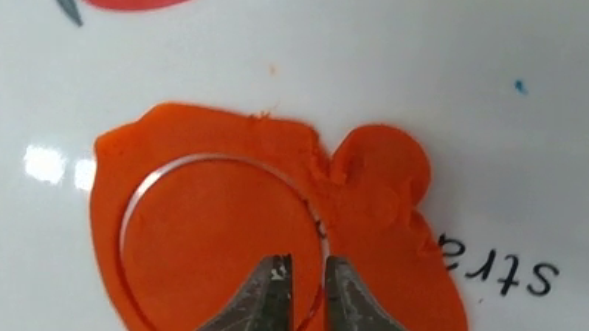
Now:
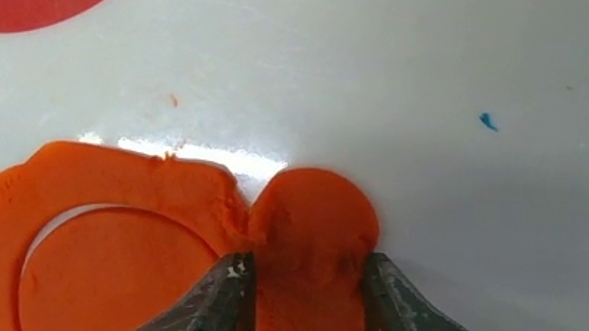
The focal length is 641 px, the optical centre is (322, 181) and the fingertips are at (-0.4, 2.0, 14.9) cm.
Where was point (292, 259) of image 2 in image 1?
[363, 198]
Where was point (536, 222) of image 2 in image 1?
[552, 166]
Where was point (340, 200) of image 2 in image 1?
[402, 150]
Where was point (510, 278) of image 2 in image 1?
[531, 210]
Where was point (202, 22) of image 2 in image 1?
[300, 7]
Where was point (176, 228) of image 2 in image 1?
[268, 175]
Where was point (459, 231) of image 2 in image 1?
[494, 174]
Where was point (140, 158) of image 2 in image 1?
[240, 116]
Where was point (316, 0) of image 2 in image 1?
out of view
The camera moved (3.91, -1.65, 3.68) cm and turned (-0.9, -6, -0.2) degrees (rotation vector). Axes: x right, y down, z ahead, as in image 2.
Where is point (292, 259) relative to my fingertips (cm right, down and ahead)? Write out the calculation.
Match in image 1: (363, 198)
Lens distortion: small
With the camera's turn undone = (363, 198) rotated by (0.9, 6, 0.2) degrees = (431, 188)
Parallax in x = 431 - 292 = 139 px
Pixels from centre = 431 - 322 = 109 px
Depth = (focal length * move right - pixels from centre * move ahead) / parallax = (641 * 3.91 - 109 * 3.68) / 139 = (2506.31 - 401.12) / 139 = 2105.19 / 139 = 15.1 cm
Right of the camera = (x - centre x) * depth / focal length = (292 - 322) * 15.1 / 641 = -0.7 cm
Down from the camera = (y - centre y) * depth / focal length = (259 - 181) * 15.1 / 641 = 1.8 cm
Offset = (right, down, depth) - fingertips = (-0.7, 1.8, 15.1) - (-0.4, 2.0, 14.9) = (-0.3, -0.2, 0.2) cm
Between the fingers? yes
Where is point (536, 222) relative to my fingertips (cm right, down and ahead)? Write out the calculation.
Match in image 1: (552, 166)
Lens distortion: small
With the camera's turn undone = (552, 166) rotated by (0.9, 6, 0.2) degrees = (631, 156)
Parallax in x = 631 - 536 = 95 px
Pixels from centre = 631 - 322 = 309 px
Depth = (focal length * move right - pixels from centre * move ahead) / parallax = (641 * 3.91 - 309 * 3.68) / 95 = (2506.31 - 1137.12) / 95 = 1369.19 / 95 = 14.4 cm
Right of the camera = (x - centre x) * depth / focal length = (536 - 322) * 14.4 / 641 = 4.8 cm
Down from the camera = (y - centre y) * depth / focal length = (222 - 181) * 14.4 / 641 = 0.9 cm
Offset = (right, down, depth) - fingertips = (4.8, 0.9, 14.4) - (-0.4, 2.0, 14.9) = (5.2, -1.1, -0.5) cm
Between the fingers? no
